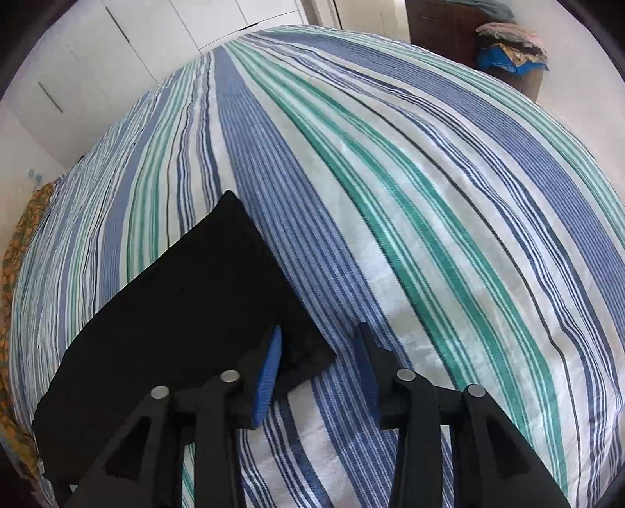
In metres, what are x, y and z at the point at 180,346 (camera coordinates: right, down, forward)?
(-0.092, 0.053, 0.138)

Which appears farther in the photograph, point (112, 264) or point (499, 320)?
point (112, 264)

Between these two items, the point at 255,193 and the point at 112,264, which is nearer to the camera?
the point at 255,193

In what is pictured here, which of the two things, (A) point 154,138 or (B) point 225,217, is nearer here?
(B) point 225,217

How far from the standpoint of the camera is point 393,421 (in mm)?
61

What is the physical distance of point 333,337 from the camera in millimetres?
120

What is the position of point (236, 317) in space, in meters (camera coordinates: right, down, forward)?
(-0.047, 0.029, 0.136)

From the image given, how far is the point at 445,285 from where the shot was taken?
0.371 feet

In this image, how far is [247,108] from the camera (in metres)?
0.247

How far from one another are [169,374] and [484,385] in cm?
19.3

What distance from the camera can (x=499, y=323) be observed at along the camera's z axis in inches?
3.82

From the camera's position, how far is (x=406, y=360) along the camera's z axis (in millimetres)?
106

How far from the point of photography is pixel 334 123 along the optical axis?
0.609 ft

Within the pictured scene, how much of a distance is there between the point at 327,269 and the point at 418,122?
0.151 m

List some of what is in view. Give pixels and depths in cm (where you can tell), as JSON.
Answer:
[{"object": "laundry basket", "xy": [526, 83]}, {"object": "black trouser leg", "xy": [188, 305], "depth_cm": 14.9}, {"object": "striped bedsheet", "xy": [391, 176], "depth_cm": 14.8}]

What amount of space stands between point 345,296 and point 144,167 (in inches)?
14.30

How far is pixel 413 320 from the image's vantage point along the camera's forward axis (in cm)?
11.2

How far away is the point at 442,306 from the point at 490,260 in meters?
0.042
